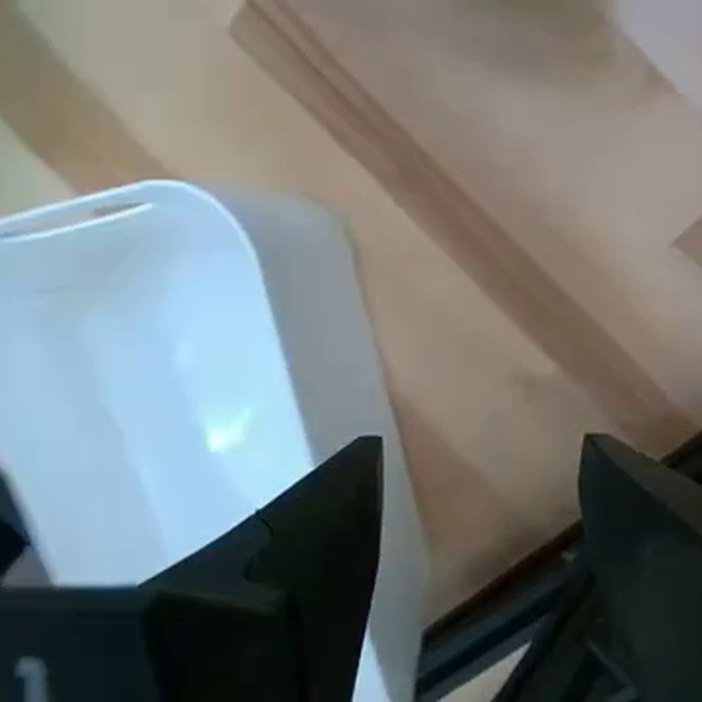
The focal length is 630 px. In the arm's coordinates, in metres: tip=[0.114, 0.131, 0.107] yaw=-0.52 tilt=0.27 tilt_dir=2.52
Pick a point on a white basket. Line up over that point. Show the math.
White basket: at (127, 371)
Going straight down, the gripper lands at: (548, 292)
Offset right in the picture ≈ -0.176 m
Offset up in the picture ≈ -0.044 m
Picture right, in the arm's axes = (cos(yaw), sin(yaw)) = (cos(-0.52), sin(-0.52)) = (0.868, -0.497)
Picture up, in the arm's axes = (-sin(yaw), cos(yaw)) = (0.497, 0.868)
Move = offset right × picture right + offset up × picture up = -0.176 × (0.868, -0.497) + (-0.044) × (0.497, 0.868) = (-0.175, 0.049) m
New position = tip + move = (0.114, 0.131) + (-0.175, 0.049) = (-0.061, 0.180) m
Distance to move = √((-0.175)² + 0.049²) = 0.182 m
Lined up already (within 0.02 m)? 0.182 ≥ 0.02, so no
